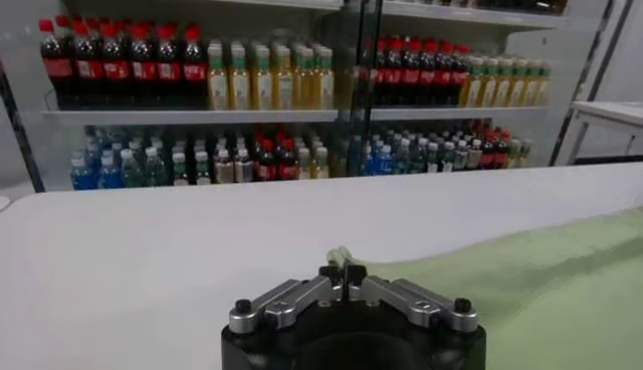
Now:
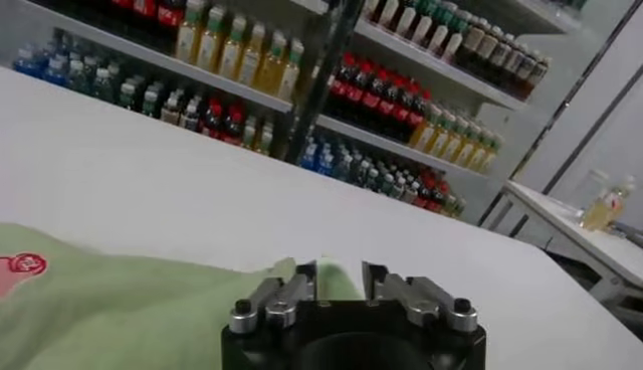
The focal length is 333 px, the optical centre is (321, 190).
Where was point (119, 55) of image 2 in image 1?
[154, 129]
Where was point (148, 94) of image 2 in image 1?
[197, 154]
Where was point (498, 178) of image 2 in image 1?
[559, 103]
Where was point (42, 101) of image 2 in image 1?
[203, 211]
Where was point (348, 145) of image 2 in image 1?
[396, 128]
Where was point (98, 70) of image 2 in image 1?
[147, 150]
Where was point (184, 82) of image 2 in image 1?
[220, 130]
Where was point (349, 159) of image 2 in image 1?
[405, 142]
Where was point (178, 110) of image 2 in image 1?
[230, 159]
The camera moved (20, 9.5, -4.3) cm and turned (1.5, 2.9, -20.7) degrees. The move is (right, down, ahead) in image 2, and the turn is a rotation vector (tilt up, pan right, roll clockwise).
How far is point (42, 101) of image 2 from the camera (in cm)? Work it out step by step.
Match in image 1: (203, 211)
Lens distortion: small
With the camera's turn undone = (203, 211) rotated by (-1.5, -2.9, 20.7) degrees = (183, 173)
Shift in x = 183 - 42 = 141 px
Pixels from centre = 183 - 321 = -138 px
Depth = (focal length * move right - pixels from centre * move ahead) / shift = (333 * 20 - (-138) * (-4.3)) / 141 = (6660 - 593.4) / 141 = 6066.6 / 141 = 43.0 cm
